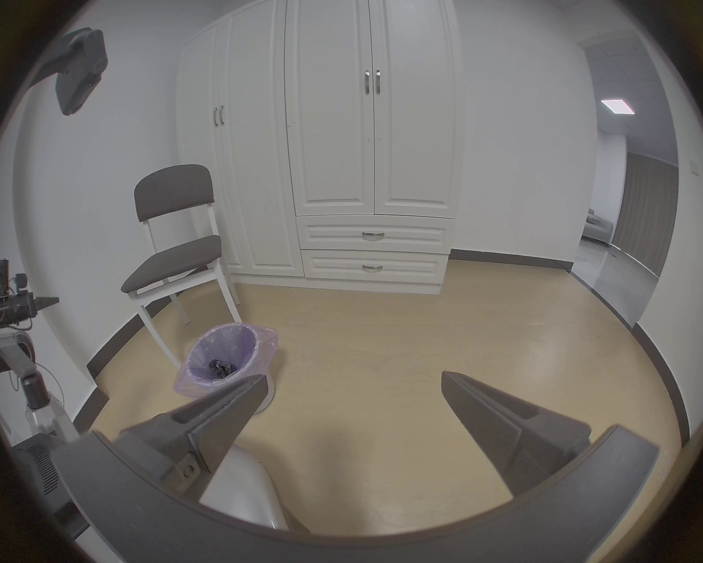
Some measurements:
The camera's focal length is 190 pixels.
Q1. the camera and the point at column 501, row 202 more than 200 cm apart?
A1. no

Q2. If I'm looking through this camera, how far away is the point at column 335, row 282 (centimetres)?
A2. 111.9 cm

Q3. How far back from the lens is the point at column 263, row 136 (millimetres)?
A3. 727 mm

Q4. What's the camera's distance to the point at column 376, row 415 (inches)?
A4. 20.3 in

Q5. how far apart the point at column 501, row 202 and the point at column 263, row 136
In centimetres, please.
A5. 164.4 cm

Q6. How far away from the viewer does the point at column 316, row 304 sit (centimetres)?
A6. 103.0 cm

